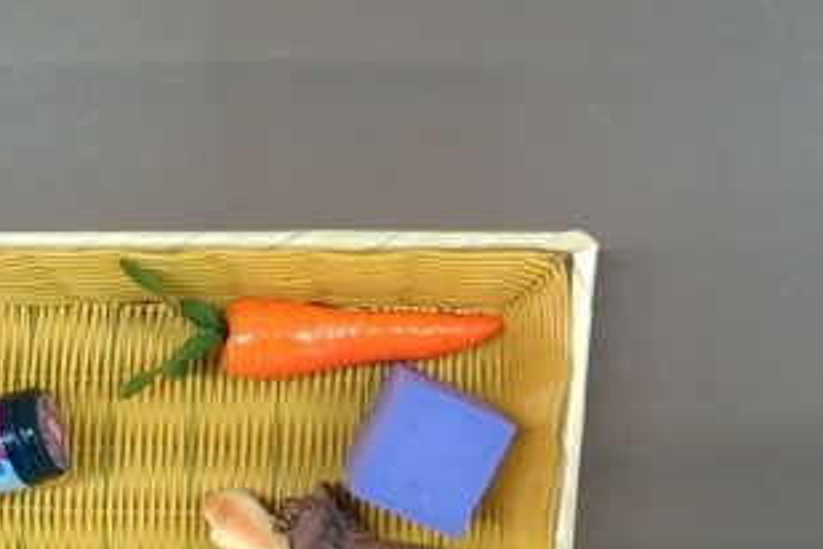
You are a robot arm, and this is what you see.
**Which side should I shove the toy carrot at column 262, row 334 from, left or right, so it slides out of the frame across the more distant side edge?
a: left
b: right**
a

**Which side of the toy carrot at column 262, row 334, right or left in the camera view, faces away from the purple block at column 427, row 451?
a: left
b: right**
a

